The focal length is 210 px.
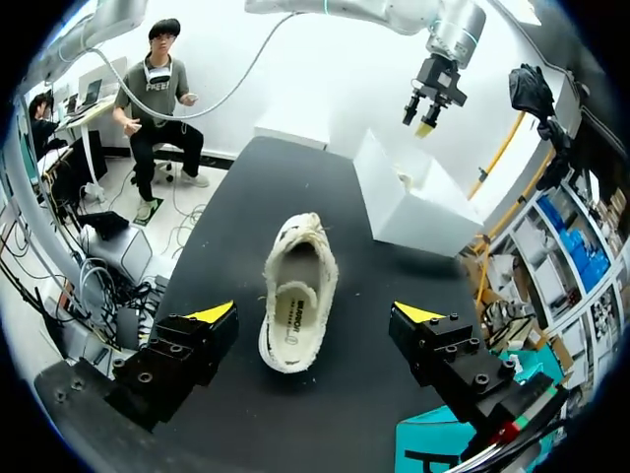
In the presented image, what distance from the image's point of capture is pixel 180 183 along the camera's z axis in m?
1.407

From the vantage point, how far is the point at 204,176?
150.5 cm

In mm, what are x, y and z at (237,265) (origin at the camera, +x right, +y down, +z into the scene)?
(-129, 51, 321)

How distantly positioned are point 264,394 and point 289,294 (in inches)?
5.88

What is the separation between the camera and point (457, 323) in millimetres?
63

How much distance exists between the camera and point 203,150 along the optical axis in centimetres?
157.9

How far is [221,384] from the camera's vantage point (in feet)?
0.633

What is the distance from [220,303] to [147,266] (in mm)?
929

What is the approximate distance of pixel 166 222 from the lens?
1.140m

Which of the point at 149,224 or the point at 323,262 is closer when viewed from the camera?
the point at 323,262

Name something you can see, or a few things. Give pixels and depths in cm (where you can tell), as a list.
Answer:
- insole [297,281]
- small dark printed tag [293,321]: 26.7 cm

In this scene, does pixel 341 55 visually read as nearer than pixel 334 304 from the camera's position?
No

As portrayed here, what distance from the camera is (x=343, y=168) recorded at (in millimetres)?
648

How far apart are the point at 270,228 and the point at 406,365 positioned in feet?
1.166

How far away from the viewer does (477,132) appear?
1.253 metres

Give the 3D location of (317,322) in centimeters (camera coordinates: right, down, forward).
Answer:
(0.1, 11.1, 24.6)

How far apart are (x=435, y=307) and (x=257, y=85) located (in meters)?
1.664
